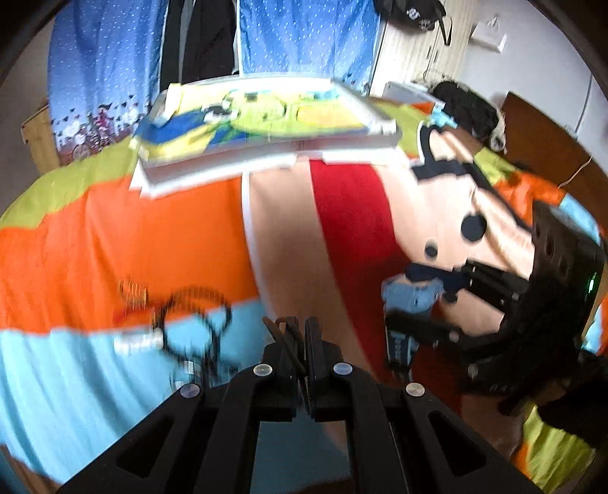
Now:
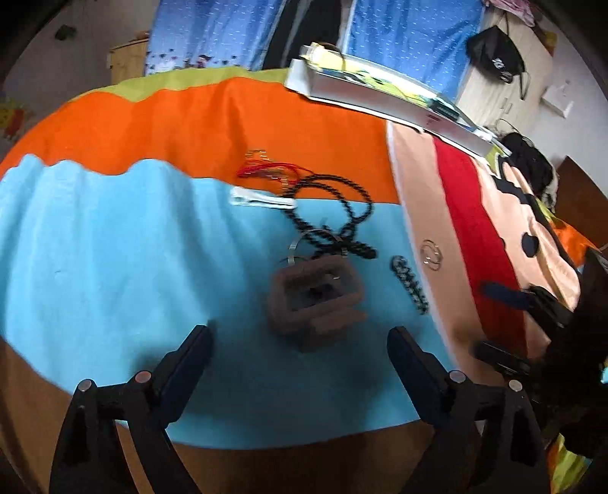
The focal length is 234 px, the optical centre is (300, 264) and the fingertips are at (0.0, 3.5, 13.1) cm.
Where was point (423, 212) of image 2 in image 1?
[293, 285]
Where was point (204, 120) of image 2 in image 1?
[76, 256]
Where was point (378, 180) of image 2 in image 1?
[235, 271]
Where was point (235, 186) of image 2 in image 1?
[117, 333]
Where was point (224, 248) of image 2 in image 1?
[126, 397]
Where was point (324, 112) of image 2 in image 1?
[171, 203]
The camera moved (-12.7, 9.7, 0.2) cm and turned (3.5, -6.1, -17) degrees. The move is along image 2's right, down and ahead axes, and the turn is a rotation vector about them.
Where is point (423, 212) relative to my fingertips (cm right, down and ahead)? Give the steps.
Same point in image 1: (293, 285)
Lens distortion: too large to triangulate
Depth by eye ≈ 23.2 cm
Right of the camera ≈ 13.8 cm
Down from the camera ≈ -5.9 cm
From the fingertips = (right, down, depth) - fingertips = (13.8, -5.9, 23.2) - (0.0, 3.5, 13.1) = (13.8, -9.4, 10.1) cm
Would the fingertips close on that exact spot? no
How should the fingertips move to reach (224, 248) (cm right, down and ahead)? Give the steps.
Same point in image 1: (126, 397)
Lens distortion: too large to triangulate
Depth by eye ≈ 16.3 cm
Right of the camera ≈ -5.5 cm
Down from the camera ≈ -1.2 cm
From the fingertips = (right, down, depth) - fingertips = (-5.5, -1.2, 16.3) - (0.0, 3.5, 13.1) = (-5.5, -4.7, 3.2) cm
Would the fingertips close on that exact spot? no
